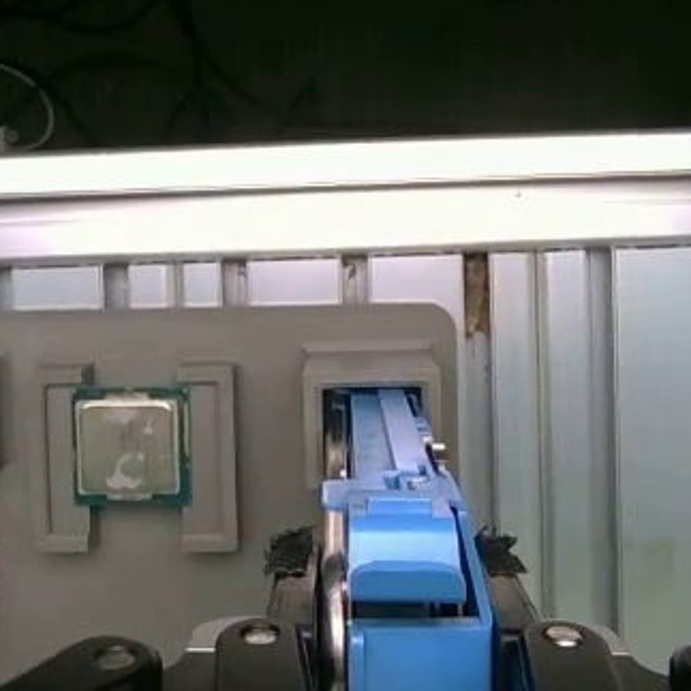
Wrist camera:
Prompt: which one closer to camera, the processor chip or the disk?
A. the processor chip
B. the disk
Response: B.

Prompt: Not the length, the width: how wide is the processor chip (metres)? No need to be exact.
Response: 0.04 meters

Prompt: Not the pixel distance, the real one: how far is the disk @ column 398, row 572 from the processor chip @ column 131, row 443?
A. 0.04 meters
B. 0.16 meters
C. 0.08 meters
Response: B.

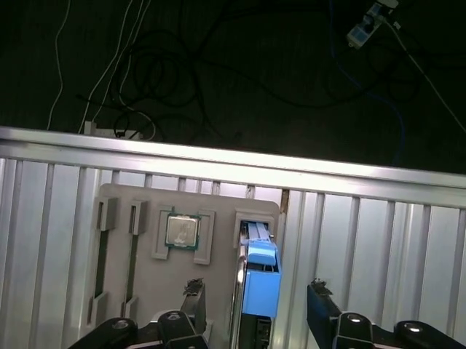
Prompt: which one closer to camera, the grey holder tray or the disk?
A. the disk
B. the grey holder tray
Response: A.

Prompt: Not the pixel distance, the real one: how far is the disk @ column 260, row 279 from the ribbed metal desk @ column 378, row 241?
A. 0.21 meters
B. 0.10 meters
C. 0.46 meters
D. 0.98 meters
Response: A.

